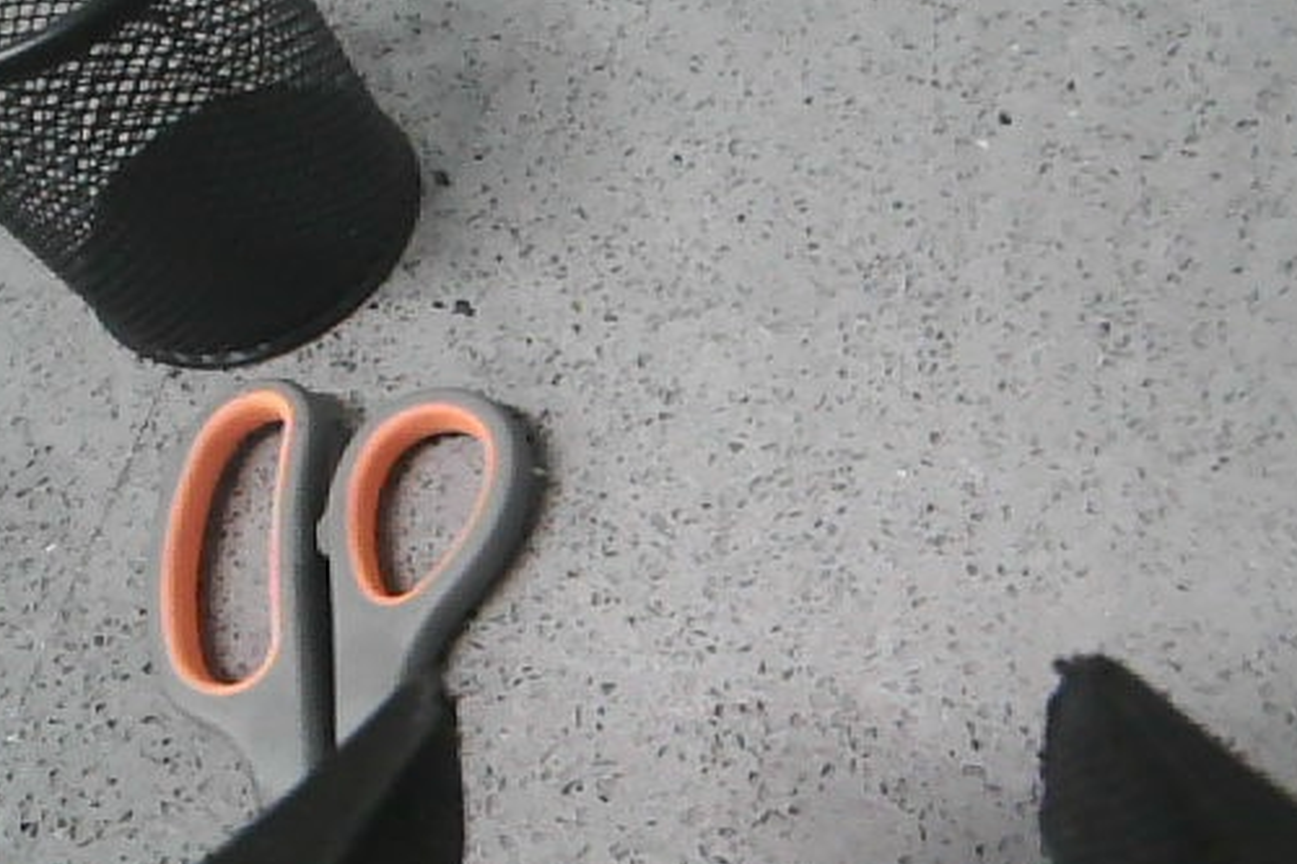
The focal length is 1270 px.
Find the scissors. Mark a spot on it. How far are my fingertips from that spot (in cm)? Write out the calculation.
Where the fingertips would meet: at (769, 764), depth ≈ 11.7 cm
Scissors: at (351, 634), depth ≈ 24.0 cm
Forward = object depth - fingertip depth = 24.0 - 11.7 = 12.3 cm
Right of the fingertips ≈ -7.8 cm
Down from the fingertips ≈ 0.9 cm
Distance = √(forward² + right² + down²) = √(12.3² + (-7.8)² + 0.9²) = 14.6 cm
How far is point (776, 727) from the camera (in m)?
0.229
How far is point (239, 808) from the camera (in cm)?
23.8
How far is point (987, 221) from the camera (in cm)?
27.5
